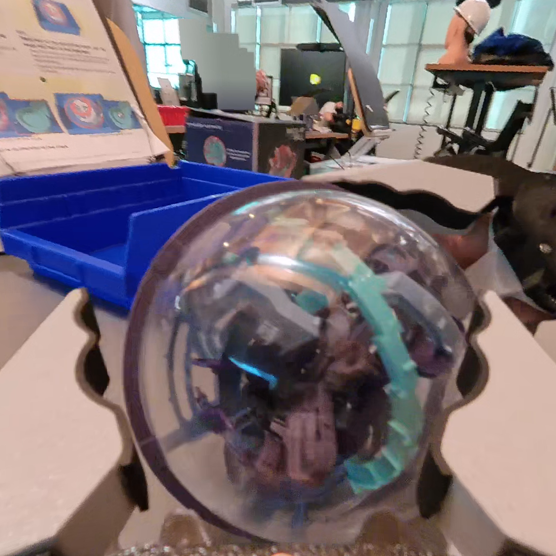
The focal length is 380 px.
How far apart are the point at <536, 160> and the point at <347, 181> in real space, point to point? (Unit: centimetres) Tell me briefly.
About 544.8 centimetres apart.
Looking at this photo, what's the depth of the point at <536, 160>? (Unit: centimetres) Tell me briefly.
457.1 centimetres, roughly.
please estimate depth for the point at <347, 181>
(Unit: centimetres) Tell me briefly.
Close to 19.7 centimetres.
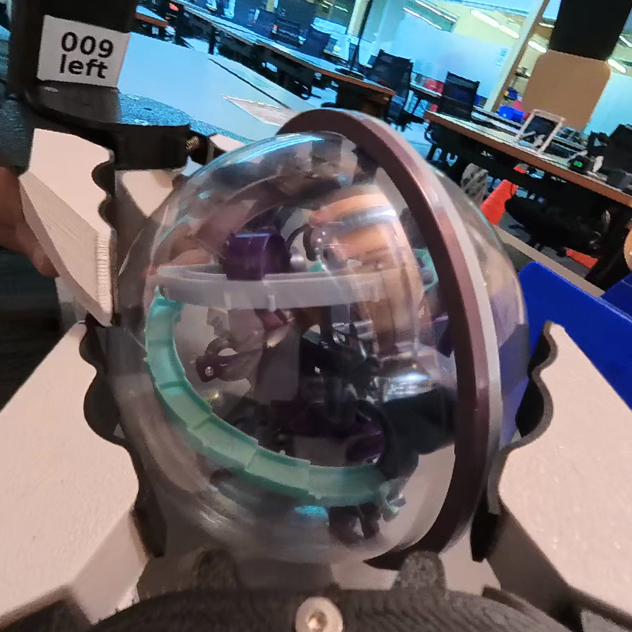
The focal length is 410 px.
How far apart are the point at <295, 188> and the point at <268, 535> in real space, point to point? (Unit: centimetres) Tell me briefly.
About 10.3 centimetres apart.
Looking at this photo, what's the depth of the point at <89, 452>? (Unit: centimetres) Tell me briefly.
7.5 centimetres, roughly.
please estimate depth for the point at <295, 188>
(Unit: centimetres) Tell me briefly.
Close to 12.4 centimetres.
